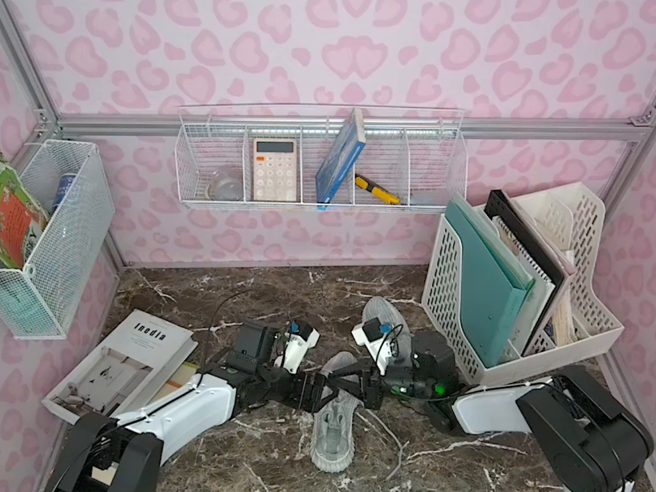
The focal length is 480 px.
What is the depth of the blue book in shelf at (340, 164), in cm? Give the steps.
Endpoints: (317, 206), (364, 123)
Physical size ≈ 19.3 cm
Size in the image = √((364 - 317)² + (206 - 123)²) = 95 px
Distance from the camera = focal length · physical size / size in the image = 480 · 19.3 / 95 = 97.5 cm
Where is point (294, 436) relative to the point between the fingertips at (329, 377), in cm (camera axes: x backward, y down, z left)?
-6.1, 12.3, 6.7
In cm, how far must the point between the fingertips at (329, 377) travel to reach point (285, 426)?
15.7
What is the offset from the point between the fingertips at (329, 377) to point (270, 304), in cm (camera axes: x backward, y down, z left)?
-28.1, -13.4, 13.9
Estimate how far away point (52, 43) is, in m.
0.860
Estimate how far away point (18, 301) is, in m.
0.752
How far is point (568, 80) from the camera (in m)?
0.920
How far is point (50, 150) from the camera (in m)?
0.915
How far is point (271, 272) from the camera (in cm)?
122.1
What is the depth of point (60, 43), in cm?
86.0
